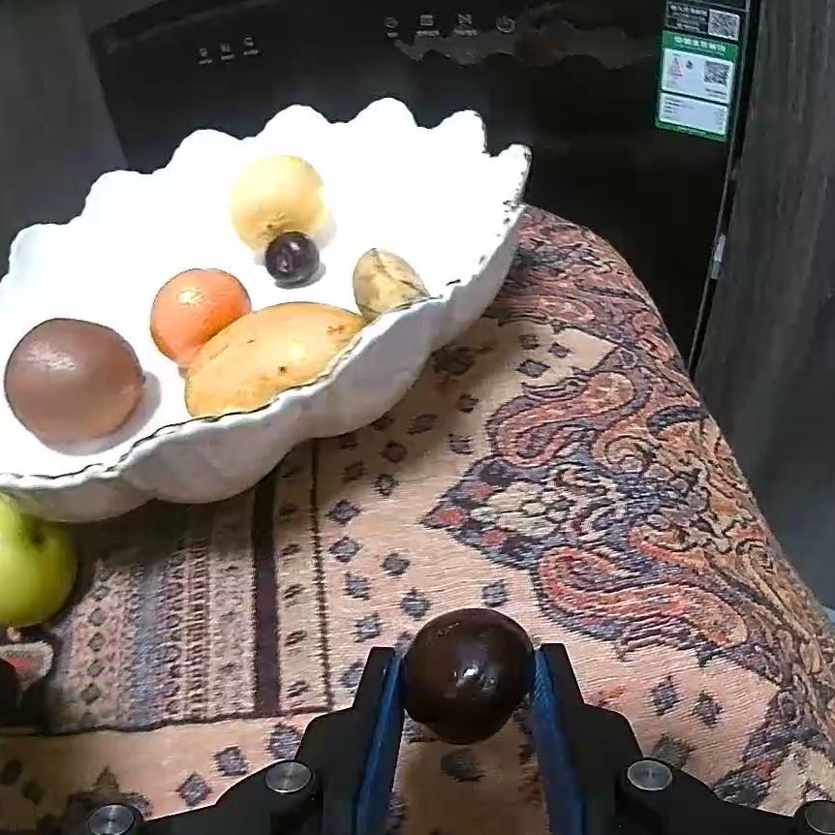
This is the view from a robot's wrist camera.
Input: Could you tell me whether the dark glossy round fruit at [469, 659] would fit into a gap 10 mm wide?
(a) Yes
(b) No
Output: (b)
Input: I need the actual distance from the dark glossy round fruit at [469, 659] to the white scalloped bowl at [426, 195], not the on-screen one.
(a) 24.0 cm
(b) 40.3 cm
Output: (a)
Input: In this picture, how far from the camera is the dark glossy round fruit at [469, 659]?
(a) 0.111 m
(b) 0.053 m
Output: (a)
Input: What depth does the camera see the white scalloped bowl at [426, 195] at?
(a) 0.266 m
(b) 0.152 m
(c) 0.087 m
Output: (a)
